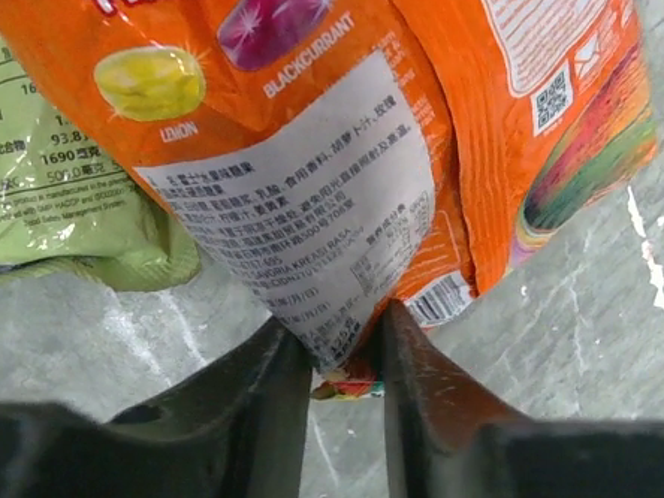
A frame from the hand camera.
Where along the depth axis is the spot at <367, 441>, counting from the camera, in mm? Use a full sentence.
The spot at <367, 441> is at a depth of 205 mm.

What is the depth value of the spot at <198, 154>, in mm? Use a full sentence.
The spot at <198, 154> sits 91 mm from the camera.

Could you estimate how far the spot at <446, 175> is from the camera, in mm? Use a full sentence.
The z-distance from the camera to the spot at <446, 175> is 111 mm.

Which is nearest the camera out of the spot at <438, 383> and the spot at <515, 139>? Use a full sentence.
Between the spot at <515, 139> and the spot at <438, 383>, the nearer to the camera turns out to be the spot at <438, 383>.

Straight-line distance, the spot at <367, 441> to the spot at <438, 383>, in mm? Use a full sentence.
The spot at <367, 441> and the spot at <438, 383> are 125 mm apart.

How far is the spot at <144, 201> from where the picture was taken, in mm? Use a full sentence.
The camera sees the spot at <144, 201> at a depth of 124 mm.

